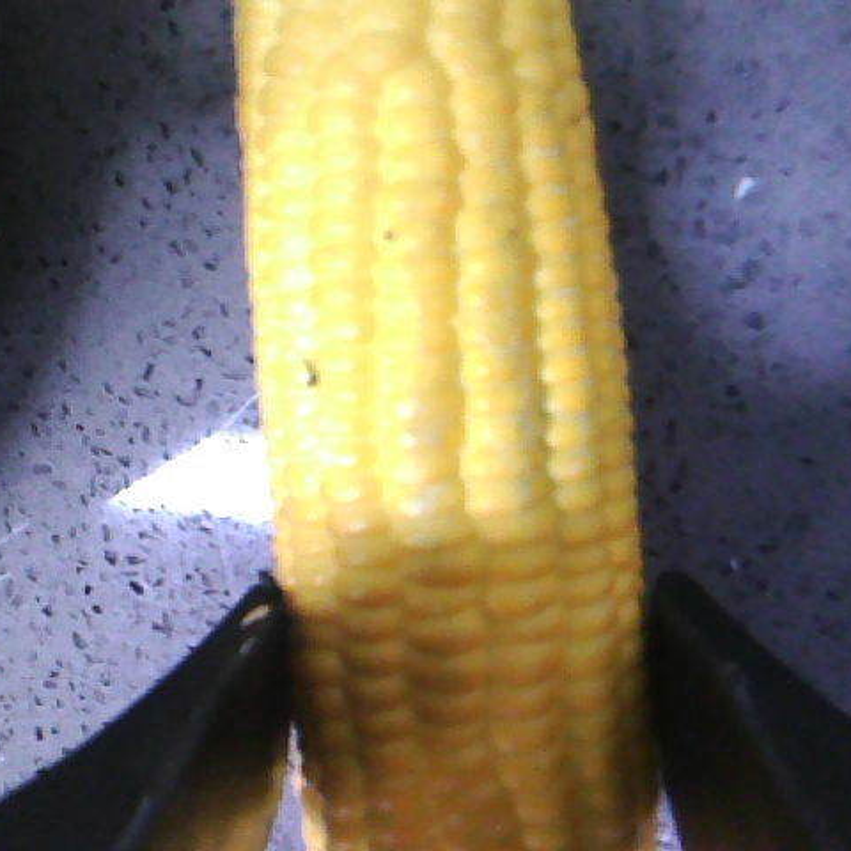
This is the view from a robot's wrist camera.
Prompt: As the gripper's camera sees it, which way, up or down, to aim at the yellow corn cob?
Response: Up

